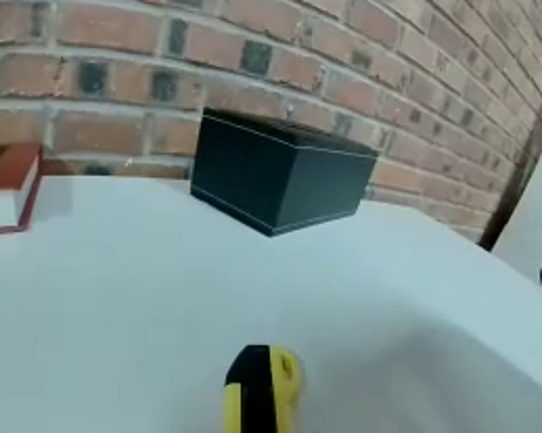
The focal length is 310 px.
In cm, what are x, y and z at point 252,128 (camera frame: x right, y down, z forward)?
(-1.6, -8.0, 29.1)

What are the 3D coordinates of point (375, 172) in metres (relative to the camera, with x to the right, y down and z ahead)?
(0.198, -0.087, 0.602)

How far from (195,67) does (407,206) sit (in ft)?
1.741

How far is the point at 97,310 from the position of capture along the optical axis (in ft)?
0.491

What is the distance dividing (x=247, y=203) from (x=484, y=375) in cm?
24.5

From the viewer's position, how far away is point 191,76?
0.378 m

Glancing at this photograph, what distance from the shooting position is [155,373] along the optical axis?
0.123 meters

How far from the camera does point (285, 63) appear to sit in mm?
430

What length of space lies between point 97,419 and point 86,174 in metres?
0.331

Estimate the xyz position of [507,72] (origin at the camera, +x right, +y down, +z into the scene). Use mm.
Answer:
(570, -381, 682)

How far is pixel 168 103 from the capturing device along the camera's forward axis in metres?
0.376

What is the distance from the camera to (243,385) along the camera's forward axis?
10.9 cm

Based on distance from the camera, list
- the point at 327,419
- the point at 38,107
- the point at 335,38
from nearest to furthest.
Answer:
1. the point at 327,419
2. the point at 38,107
3. the point at 335,38

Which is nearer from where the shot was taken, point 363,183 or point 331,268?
point 331,268

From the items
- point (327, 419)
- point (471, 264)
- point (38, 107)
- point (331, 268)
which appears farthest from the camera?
point (471, 264)

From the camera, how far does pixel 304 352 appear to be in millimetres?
162

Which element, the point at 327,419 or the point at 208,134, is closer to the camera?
the point at 327,419

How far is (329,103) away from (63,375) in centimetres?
48.6

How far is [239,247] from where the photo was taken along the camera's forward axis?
261 millimetres

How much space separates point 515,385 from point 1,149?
1.642ft

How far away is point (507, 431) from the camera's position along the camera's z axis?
0.139 m

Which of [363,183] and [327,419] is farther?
[363,183]

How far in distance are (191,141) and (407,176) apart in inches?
17.93
